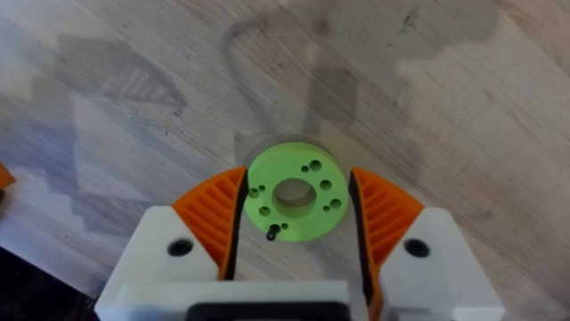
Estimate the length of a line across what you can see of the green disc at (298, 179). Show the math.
Real span ≈ 8.9 cm
Opposite edges: (292, 241), (302, 142)
Span in pixels = √((302 − 292)² + (241 − 142)²) = 100 px
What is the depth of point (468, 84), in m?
0.250
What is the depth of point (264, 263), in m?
0.325
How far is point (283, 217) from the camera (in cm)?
28.1
